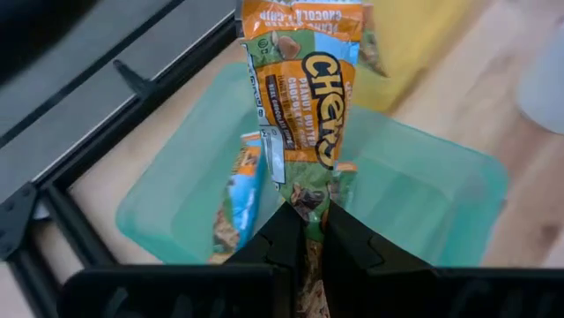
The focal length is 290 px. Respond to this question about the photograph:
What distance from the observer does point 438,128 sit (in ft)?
0.971

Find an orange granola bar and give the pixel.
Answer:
[302, 97]

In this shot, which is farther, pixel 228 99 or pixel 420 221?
pixel 228 99

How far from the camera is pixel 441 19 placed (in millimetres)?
351

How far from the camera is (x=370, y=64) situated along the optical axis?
31.7cm

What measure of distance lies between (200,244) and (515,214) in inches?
11.54

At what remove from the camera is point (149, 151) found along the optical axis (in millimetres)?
331

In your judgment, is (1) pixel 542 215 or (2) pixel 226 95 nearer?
(1) pixel 542 215

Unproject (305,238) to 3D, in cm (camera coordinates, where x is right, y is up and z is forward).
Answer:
(0.6, -2.3, 8.6)

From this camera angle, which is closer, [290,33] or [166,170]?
[290,33]

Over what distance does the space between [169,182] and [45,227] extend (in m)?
0.141

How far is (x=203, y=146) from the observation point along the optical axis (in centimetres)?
32.4

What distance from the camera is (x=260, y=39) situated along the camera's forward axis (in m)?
0.078

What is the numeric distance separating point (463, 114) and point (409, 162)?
8.2cm

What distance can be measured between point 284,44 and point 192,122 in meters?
0.283

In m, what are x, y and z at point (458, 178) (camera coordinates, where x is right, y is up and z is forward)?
(0.168, -0.016, 0.272)

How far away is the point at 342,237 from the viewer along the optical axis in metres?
0.073

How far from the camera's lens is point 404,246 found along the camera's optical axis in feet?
0.837
